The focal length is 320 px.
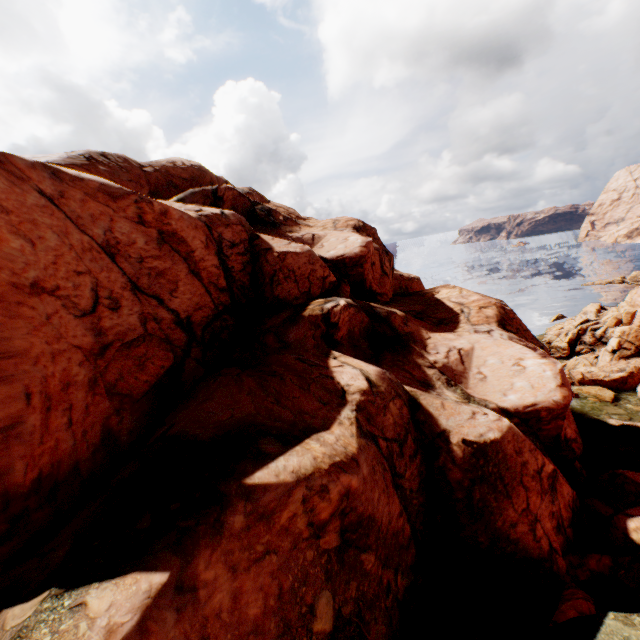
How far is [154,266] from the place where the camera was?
1605 centimetres

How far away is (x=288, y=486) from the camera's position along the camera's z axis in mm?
8078

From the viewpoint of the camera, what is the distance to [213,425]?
10891 millimetres

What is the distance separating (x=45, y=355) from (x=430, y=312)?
23.1m

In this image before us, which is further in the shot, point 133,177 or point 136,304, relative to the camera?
point 133,177

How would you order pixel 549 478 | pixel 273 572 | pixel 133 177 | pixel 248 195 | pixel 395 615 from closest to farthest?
pixel 273 572
pixel 395 615
pixel 549 478
pixel 133 177
pixel 248 195

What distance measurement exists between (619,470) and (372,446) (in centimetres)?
1843

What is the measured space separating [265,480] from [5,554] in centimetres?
597

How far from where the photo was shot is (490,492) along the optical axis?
1306cm

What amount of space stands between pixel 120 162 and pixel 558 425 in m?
35.7

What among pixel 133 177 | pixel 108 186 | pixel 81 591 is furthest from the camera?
pixel 133 177

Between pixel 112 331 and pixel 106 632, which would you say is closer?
pixel 106 632

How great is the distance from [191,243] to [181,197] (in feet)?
33.5

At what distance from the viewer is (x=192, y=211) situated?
20.8m

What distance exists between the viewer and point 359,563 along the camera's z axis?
922 cm

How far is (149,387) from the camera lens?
1305 cm

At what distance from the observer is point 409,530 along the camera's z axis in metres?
12.1

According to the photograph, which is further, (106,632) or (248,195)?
(248,195)

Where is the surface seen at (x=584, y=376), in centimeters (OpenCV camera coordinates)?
(2937, 627, 3553)

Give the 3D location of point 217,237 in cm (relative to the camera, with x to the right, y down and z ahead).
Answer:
(-652, -524, 2034)

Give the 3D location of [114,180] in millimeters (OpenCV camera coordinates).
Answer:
(-15714, -10667, 24469)

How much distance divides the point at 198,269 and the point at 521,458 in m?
18.6

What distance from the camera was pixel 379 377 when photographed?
14766mm
